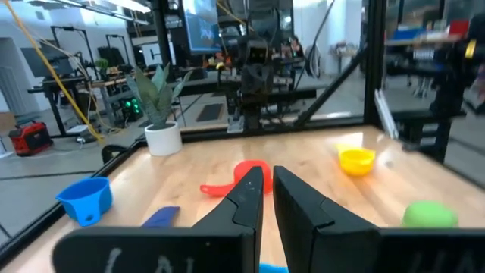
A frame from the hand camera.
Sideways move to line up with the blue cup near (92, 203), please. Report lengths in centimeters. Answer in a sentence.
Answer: Seen from the wrist camera, the blue cup near (92, 203) is offset from the fingertips by 26.4 centimetres left.
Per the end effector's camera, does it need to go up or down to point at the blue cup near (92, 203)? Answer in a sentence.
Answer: To be aimed dead at the blue cup near (92, 203), I should move in my camera view down.
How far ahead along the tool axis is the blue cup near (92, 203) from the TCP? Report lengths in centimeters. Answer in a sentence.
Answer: The gripper's remaining advance to be level with the blue cup near (92, 203) is 24.6 centimetres.
